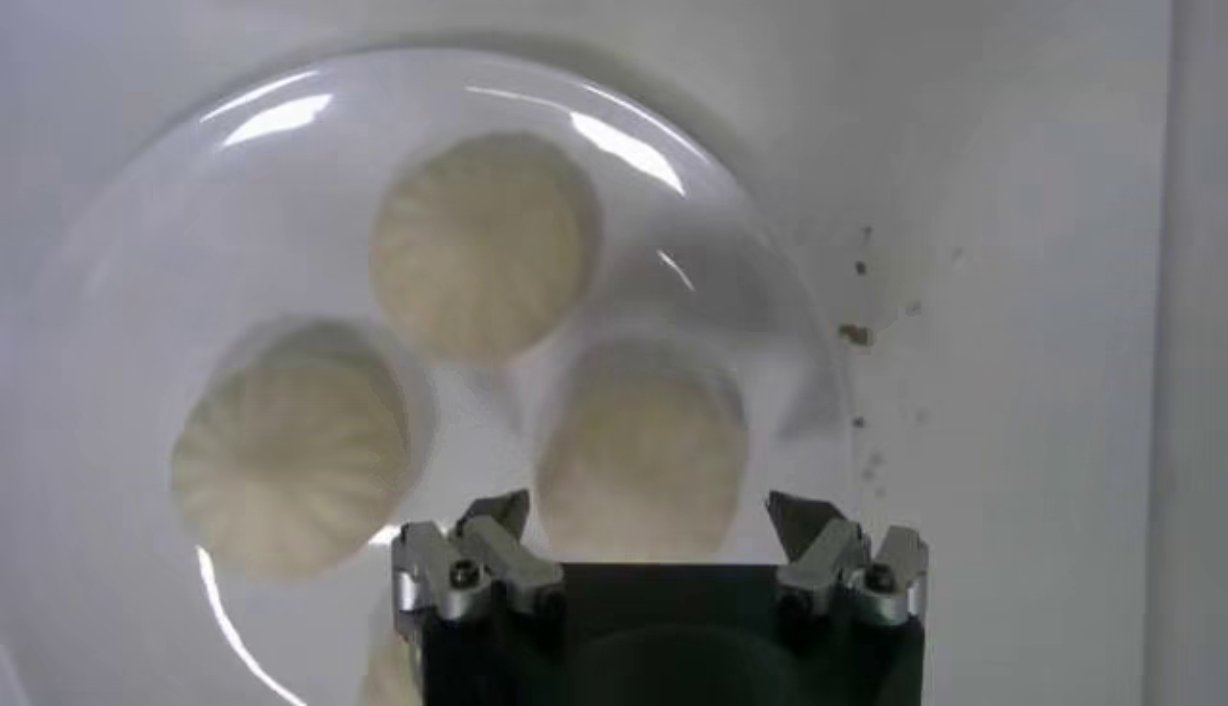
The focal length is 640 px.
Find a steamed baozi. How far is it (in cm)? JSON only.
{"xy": [639, 449], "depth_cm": 25.8}
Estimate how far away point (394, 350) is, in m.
0.25
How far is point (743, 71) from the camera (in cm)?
27.5
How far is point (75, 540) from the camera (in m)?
0.23
